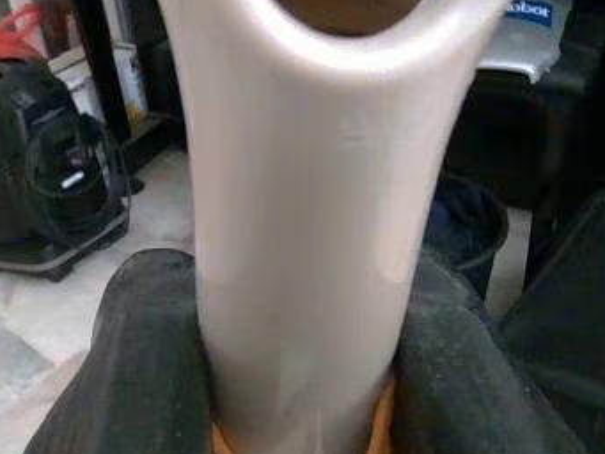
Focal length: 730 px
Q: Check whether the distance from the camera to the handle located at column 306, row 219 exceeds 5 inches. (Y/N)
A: N.
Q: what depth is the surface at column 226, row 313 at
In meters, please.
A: ~0.069 meters.
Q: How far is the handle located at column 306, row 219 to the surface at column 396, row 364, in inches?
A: ~0.9 inches.
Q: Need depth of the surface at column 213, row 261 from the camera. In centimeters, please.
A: ~6.8 centimeters.
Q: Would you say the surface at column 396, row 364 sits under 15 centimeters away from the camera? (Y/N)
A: Y.
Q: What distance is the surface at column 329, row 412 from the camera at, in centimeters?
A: ~7.3 centimeters.
